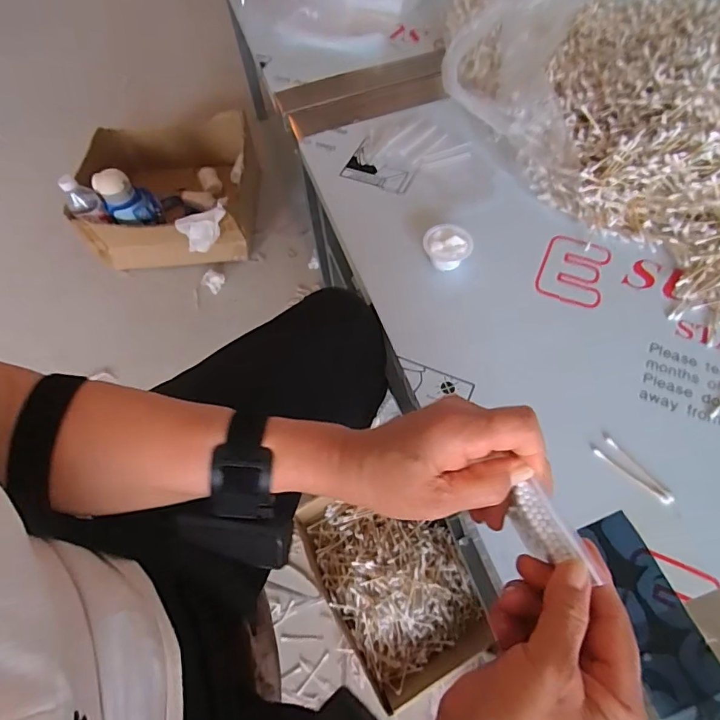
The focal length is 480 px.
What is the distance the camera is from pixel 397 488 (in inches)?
10.30

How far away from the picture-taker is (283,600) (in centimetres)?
79.6

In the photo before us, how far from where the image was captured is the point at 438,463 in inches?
9.90

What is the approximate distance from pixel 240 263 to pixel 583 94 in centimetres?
79.6

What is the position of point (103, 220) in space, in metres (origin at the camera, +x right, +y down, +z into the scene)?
(-0.569, -0.308, 1.054)

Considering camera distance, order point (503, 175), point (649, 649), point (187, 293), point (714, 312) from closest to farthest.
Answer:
point (649, 649), point (714, 312), point (503, 175), point (187, 293)

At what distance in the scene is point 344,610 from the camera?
741mm

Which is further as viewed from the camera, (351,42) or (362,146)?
(351,42)

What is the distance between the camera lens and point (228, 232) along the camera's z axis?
44.04 inches

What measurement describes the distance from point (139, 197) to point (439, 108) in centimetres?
71.4

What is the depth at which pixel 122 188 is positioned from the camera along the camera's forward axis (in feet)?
3.39

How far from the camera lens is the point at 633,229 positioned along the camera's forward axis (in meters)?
0.55

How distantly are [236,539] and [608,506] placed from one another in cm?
31.7

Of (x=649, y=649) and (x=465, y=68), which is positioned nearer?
(x=649, y=649)

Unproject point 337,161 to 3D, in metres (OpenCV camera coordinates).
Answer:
(-0.031, -0.269, 0.645)

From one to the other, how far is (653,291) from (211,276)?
0.90 m

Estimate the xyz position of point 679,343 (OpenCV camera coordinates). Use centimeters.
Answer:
(32.4, -1.6, 48.2)

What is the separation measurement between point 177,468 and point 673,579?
0.39 m

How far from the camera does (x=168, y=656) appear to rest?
256 millimetres

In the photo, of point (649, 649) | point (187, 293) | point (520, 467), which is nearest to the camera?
point (520, 467)

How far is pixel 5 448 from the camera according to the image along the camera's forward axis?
245mm

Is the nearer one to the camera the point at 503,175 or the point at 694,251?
the point at 694,251

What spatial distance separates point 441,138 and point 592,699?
62.2cm
